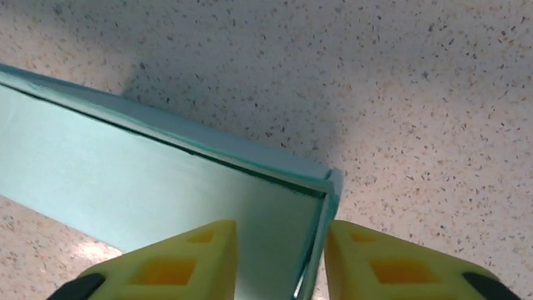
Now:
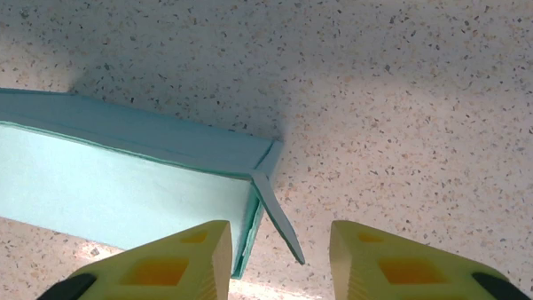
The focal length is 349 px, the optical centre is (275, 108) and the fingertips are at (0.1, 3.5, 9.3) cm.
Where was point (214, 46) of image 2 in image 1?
[253, 48]
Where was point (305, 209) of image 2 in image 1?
[341, 214]
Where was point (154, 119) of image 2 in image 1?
[186, 121]
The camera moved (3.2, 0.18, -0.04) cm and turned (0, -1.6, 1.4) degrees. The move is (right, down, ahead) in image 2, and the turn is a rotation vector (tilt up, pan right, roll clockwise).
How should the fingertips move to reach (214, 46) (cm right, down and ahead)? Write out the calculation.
In image 1: (253, 48)
Lens distortion: small
With the camera's turn undone = (253, 48) rotated by (0, 1.6, -1.4) degrees = (261, 49)
Disparity in x = 261 − 214 = 47 px
Pixels from centre = 261 − 275 = -14 px
Depth = (focal length × move right − pixels from centre × move ahead) / disparity = (349 × 3.2 − (-14) × (-0.04)) / 47 = (1116.8 − 0.56) / 47 = 1116.24 / 47 = 23.7 cm
Right of the camera = (x − centre x) × depth / focal length = (214 − 275) × 23.7 / 349 = -4.1 cm
Down from the camera = (y − centre y) × depth / focal length = (46 − 108) × 23.7 / 349 = -4.2 cm
From the fingertips = (right, down, depth) − fingertips = (-4.1, -4.2, 23.7) − (0.1, 3.5, 9.3) = (-4.2, -7.7, 14.4) cm
Between the fingers? no
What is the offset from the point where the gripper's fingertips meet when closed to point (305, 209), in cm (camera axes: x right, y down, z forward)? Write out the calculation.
In image 1: (341, 214)
Lens distortion: small
With the camera's turn undone = (341, 214) rotated by (0, 1.6, -1.4) degrees = (354, 213)
Disparity in x = 354 − 305 = 49 px
Pixels from centre = 354 − 275 = 79 px
Depth = (focal length × move right − pixels from centre × move ahead) / disparity = (349 × 3.2 − 79 × (-0.04)) / 49 = (1116.8 − (-3.16)) / 49 = 1119.96 / 49 = 22.9 cm
Right of the camera = (x − centre x) × depth / focal length = (305 − 275) × 22.9 / 349 = 2.0 cm
Down from the camera = (y − centre y) × depth / focal length = (209 − 108) × 22.9 / 349 = 6.6 cm
From the fingertips = (right, down, depth) − fingertips = (2.0, 6.6, 22.9) − (0.1, 3.5, 9.3) = (1.9, 3.1, 13.6) cm
Between the fingers? no
